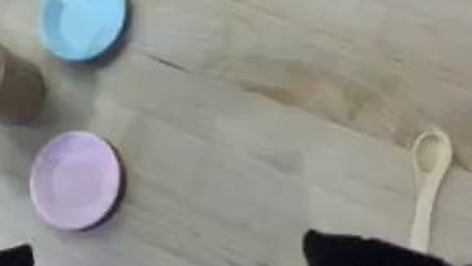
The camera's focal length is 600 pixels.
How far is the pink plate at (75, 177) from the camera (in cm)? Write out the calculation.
Real size ≈ 8.0 cm
Opposite edges: (77, 131), (77, 230)
Apparent size = 230 - 131 = 99 px
Distance from the camera = focal length * real size / apparent size = 600 * 8.0 / 99 = 48.5 cm
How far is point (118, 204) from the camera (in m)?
0.47
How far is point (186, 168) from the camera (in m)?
0.46
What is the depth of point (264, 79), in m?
0.45
